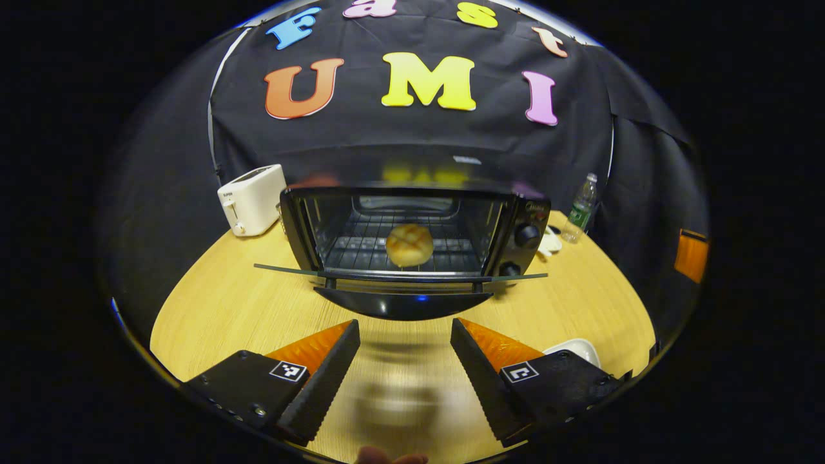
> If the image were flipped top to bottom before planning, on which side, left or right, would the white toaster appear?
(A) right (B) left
B
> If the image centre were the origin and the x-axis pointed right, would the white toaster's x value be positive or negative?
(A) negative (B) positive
A
